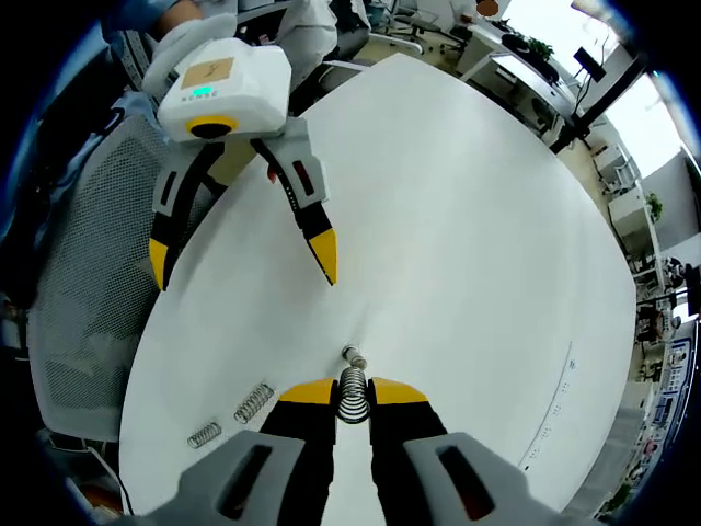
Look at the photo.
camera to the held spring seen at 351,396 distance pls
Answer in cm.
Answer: 9.7 cm
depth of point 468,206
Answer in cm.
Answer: 26.8 cm
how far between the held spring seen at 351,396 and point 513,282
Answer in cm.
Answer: 26.7 cm
